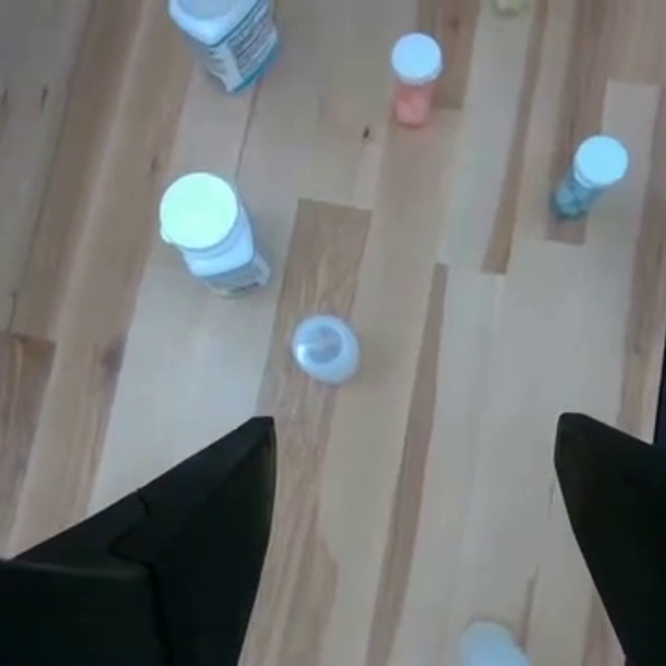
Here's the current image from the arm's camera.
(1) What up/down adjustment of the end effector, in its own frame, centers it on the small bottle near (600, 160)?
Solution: 3.7 cm up.
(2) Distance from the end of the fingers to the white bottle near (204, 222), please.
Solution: Approximately 21.4 cm.
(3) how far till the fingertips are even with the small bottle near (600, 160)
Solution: Approximately 22.6 cm.
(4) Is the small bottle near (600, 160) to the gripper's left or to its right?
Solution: Right.
